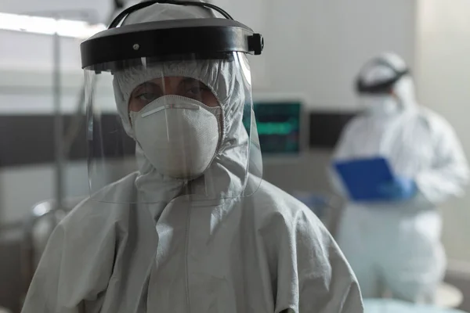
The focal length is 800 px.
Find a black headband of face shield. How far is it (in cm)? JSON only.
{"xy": [382, 84], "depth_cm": 367.4}
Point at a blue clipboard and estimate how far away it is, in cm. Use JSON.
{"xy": [364, 178], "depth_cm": 343.5}
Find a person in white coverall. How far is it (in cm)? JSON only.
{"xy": [413, 192], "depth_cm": 349.7}
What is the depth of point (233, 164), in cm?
219.7
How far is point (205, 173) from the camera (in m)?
2.187
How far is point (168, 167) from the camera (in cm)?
216.0
